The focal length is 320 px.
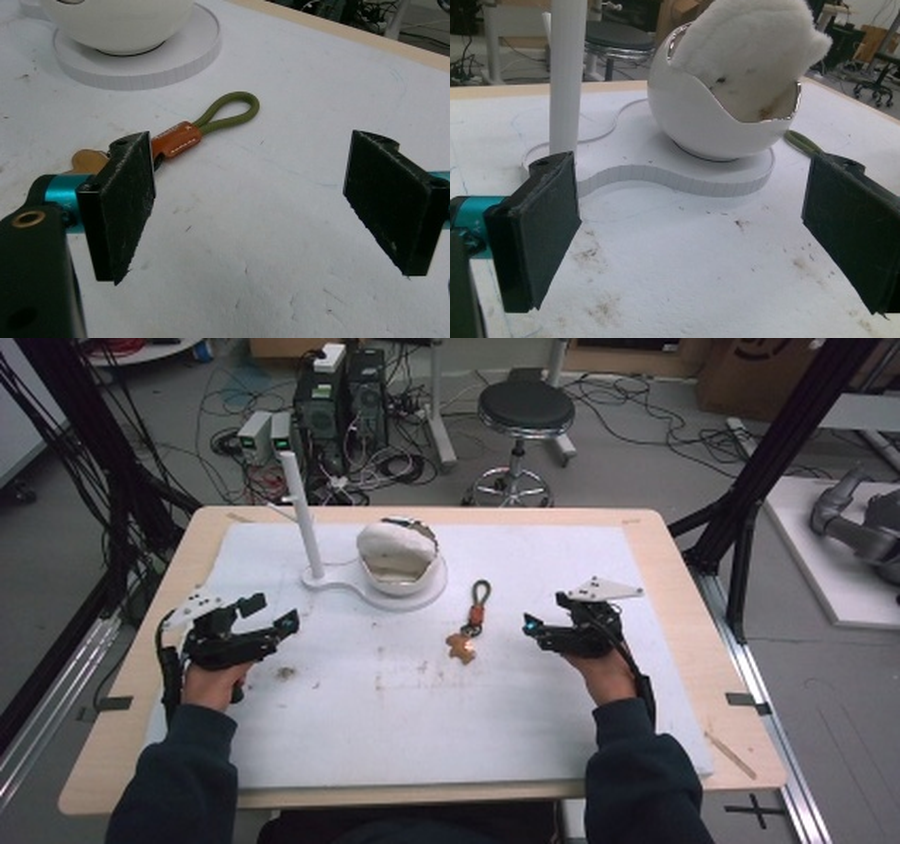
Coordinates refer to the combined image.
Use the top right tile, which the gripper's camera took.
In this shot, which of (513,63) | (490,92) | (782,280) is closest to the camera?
(782,280)

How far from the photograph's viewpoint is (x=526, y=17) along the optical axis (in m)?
1.894

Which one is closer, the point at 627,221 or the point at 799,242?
the point at 627,221

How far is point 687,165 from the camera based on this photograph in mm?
282

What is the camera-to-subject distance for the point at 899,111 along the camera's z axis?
129.40 inches

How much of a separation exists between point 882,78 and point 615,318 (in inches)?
166.10

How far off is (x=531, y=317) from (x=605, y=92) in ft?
0.952

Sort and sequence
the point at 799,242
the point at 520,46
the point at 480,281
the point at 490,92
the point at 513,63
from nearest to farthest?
the point at 480,281 < the point at 799,242 < the point at 490,92 < the point at 513,63 < the point at 520,46

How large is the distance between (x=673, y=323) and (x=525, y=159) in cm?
16.2

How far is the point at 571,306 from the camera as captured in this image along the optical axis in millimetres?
167

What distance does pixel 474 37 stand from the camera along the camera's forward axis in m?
2.125

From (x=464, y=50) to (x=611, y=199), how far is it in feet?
7.217

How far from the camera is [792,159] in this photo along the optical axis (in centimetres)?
37.0

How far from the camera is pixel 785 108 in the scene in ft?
0.979

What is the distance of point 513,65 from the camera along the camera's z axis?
6.512 ft

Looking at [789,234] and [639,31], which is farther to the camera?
[639,31]

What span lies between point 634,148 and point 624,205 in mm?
65

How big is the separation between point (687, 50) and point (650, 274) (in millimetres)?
161

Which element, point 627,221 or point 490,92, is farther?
point 490,92

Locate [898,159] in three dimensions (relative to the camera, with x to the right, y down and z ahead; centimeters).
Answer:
(30.9, -1.4, 44.8)

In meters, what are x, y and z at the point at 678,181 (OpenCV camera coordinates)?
(0.003, 0.011, 0.270)

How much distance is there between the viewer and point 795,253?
0.241 metres

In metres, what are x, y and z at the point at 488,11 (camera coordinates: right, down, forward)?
(-0.938, -0.794, 1.548)
